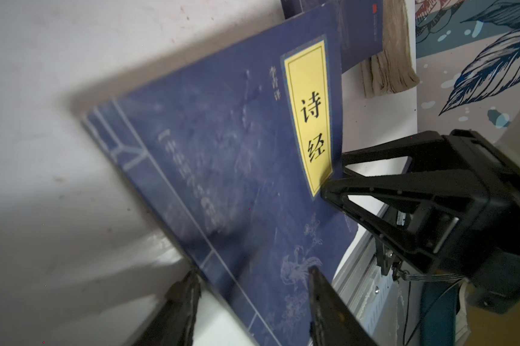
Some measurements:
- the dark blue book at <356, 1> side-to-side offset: 9.5 centimetres to the right
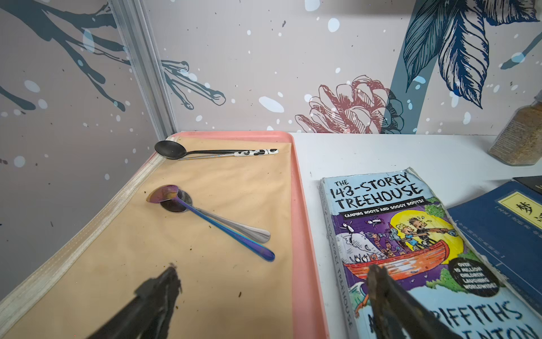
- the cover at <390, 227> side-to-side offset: 13.8 centimetres to the right
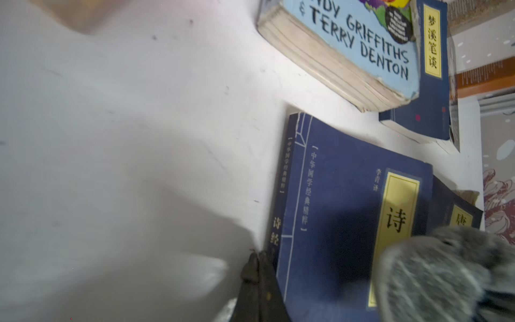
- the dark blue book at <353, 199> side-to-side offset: 6.4 centimetres to the right
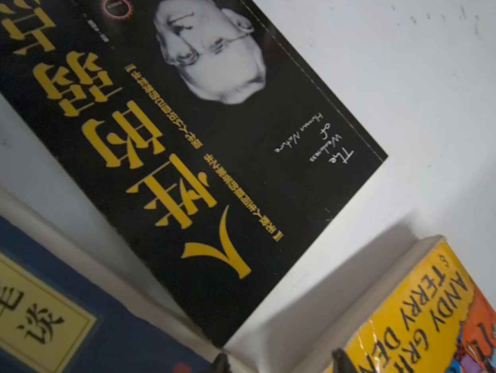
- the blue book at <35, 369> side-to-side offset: 10.6 centimetres to the left
